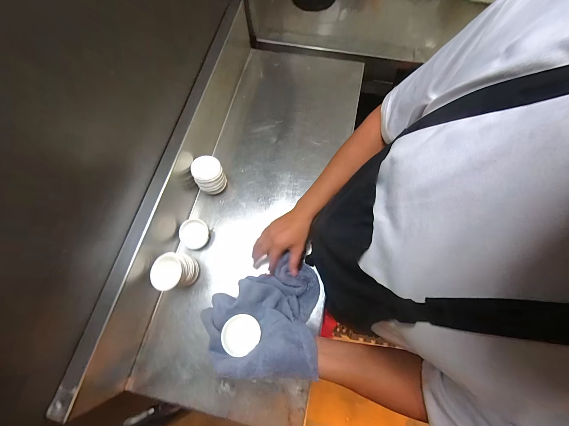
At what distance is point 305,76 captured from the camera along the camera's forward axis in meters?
0.820

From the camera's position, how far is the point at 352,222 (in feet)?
1.151

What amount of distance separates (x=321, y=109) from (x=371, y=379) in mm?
728

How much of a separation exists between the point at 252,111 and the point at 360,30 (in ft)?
3.029

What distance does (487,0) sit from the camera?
108.2 cm

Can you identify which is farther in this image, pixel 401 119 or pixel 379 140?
pixel 379 140

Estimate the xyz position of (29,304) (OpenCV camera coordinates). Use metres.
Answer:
(-0.634, 0.229, 0.596)

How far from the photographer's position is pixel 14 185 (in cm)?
59.0

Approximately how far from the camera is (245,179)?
0.697m

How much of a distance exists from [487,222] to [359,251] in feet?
0.498

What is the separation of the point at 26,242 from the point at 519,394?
947 millimetres

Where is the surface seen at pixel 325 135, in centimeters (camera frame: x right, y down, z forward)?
(12.8, -24.4, 74.9)

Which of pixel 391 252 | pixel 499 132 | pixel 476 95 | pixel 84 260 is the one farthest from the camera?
pixel 84 260

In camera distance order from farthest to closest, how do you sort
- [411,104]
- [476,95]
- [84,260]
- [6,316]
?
1. [84,260]
2. [6,316]
3. [411,104]
4. [476,95]

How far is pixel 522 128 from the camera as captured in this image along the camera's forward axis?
0.613ft

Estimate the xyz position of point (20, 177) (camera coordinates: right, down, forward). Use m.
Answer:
(-0.661, -0.089, 0.599)

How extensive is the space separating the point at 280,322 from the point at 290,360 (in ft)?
0.218

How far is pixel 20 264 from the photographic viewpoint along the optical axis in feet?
1.975

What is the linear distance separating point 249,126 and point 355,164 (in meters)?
0.438

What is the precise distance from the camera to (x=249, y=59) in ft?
2.779

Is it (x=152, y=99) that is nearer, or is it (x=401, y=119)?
(x=401, y=119)

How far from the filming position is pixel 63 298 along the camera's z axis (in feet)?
2.101

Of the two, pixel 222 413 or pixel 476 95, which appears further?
pixel 222 413
